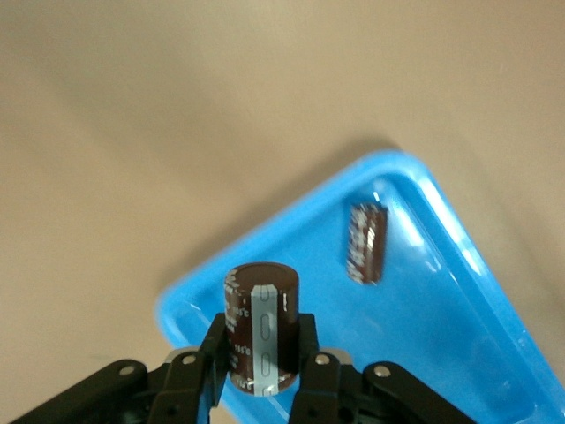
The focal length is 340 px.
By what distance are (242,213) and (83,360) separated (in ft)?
0.798

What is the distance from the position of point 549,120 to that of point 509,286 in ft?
0.461

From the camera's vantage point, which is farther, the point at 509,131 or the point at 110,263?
the point at 110,263

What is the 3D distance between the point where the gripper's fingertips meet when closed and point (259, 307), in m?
0.054

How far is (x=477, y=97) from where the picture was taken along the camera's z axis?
0.849 ft

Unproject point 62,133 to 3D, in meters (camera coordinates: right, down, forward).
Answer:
(-0.194, -0.071, 0.296)

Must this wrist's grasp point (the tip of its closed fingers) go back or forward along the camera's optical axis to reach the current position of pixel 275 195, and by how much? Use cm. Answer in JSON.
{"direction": "forward", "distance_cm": 13.0}

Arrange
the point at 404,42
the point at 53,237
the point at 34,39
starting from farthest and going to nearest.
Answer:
1. the point at 53,237
2. the point at 34,39
3. the point at 404,42

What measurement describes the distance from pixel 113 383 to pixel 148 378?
13mm

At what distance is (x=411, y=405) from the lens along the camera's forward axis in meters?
0.093

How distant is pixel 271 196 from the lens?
295mm

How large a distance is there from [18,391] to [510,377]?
513 mm

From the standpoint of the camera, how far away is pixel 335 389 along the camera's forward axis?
3.87 inches

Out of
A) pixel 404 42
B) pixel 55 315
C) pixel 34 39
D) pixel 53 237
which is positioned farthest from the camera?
pixel 55 315

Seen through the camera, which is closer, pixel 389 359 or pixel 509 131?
pixel 509 131

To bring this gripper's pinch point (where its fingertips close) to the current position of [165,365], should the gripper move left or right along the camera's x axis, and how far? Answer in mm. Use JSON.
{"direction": "left", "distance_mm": 33}

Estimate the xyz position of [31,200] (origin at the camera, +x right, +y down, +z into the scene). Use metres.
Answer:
(-0.236, -0.014, 0.315)

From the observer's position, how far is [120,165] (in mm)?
299

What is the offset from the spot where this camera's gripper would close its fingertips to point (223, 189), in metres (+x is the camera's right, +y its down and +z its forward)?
(-0.043, -0.085, 0.132)

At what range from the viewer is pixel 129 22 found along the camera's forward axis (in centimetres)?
26.7

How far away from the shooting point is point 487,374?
32.0cm

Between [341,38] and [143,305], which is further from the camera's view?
[143,305]

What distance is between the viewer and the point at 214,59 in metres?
0.269

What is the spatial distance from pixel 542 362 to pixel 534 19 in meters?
0.262

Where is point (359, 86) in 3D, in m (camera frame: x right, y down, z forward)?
(0.058, -0.101, 0.265)

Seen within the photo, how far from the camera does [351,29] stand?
0.254 meters
